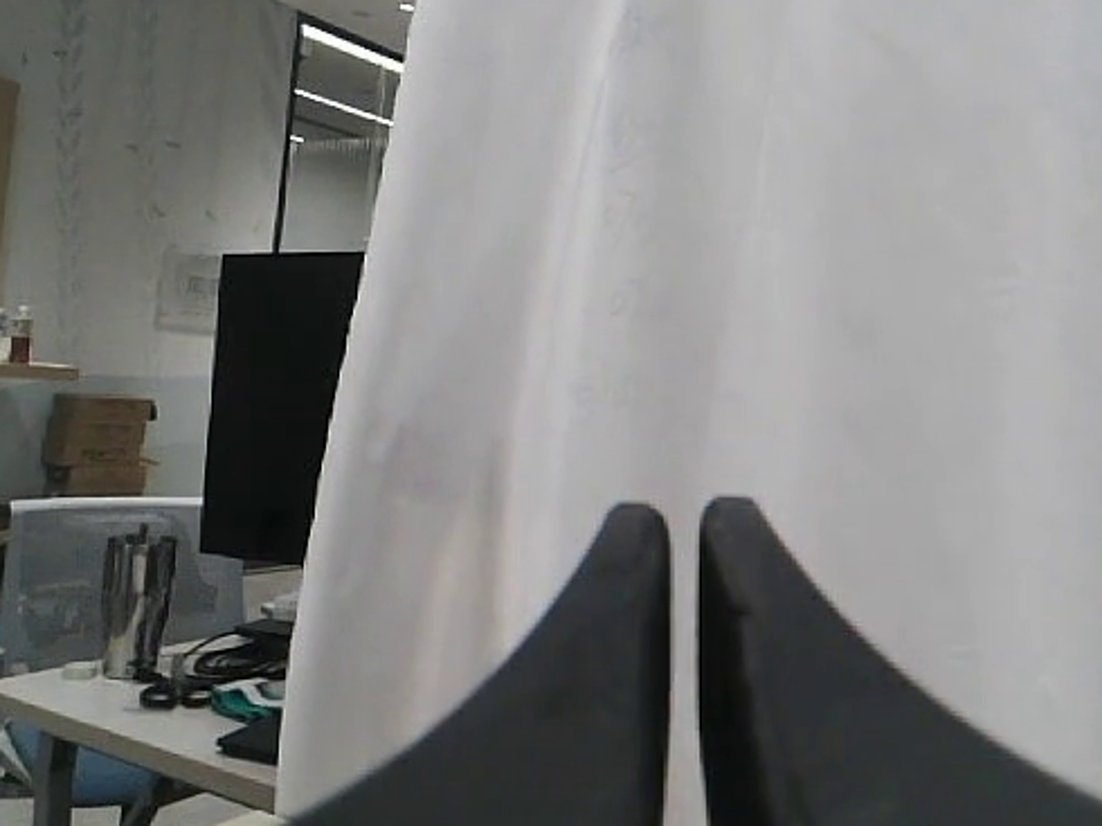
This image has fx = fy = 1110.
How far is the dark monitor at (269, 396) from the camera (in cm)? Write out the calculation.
Actual span ≈ 37.3 cm
Opposite edges: (243, 558), (293, 256)
Span in the image = √((293 - 243)² + (558 - 256)²) = 306 px
Distance = focal length × actual span / span in the image = 1110 × 37.3 / 306 = 135.3 cm
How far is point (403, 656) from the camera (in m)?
0.944
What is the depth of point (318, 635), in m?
0.987
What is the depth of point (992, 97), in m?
0.770
